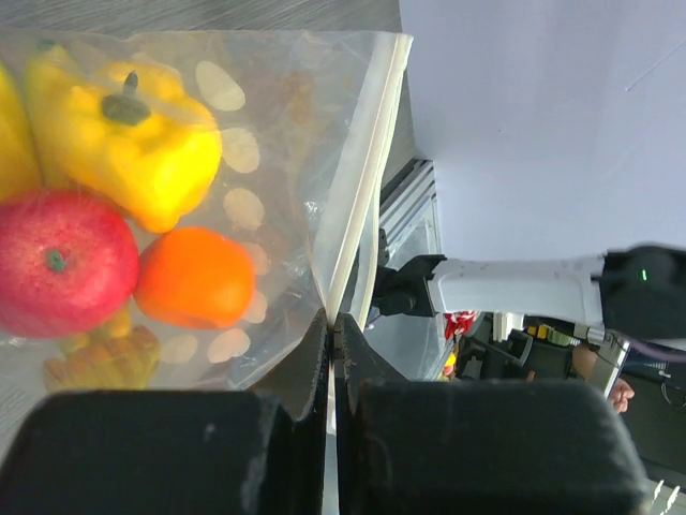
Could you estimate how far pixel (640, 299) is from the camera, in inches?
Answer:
15
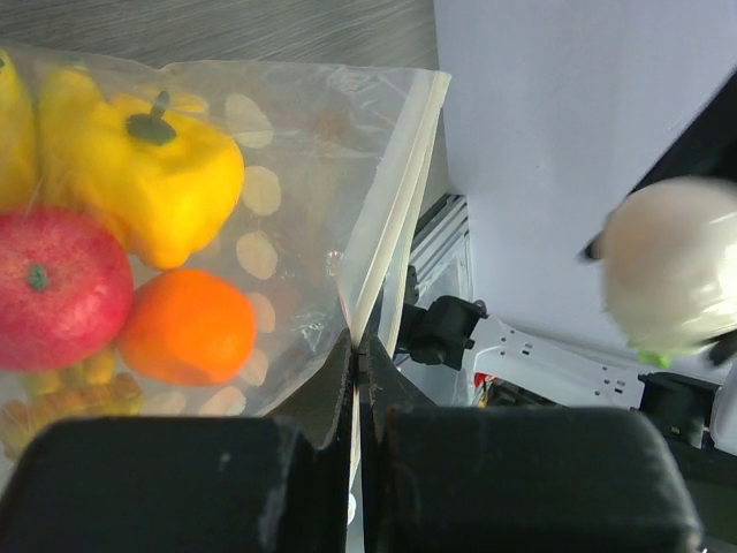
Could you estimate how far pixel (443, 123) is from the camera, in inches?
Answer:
29
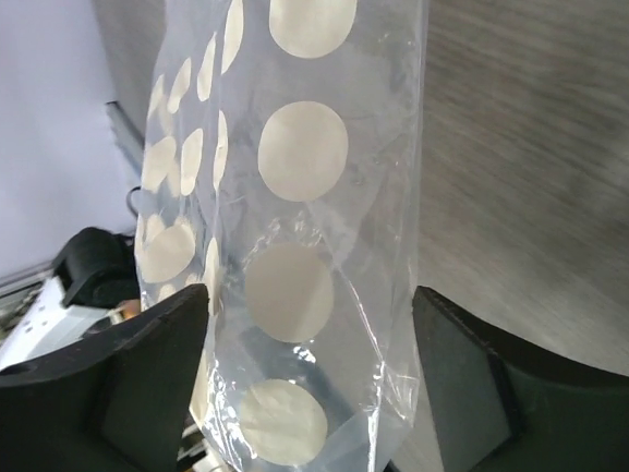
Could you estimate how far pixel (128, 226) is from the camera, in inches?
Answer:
33
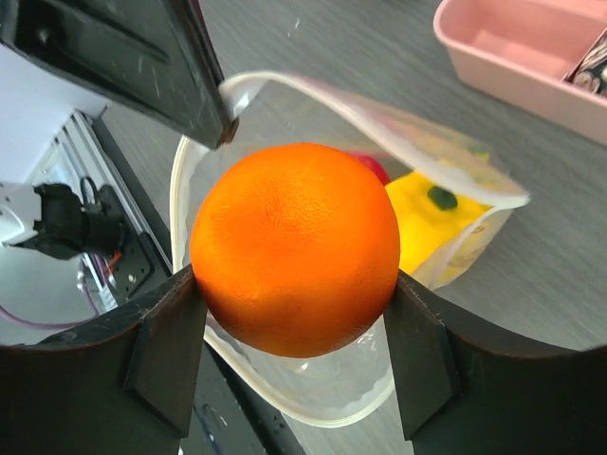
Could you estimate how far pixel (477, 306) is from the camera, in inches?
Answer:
13
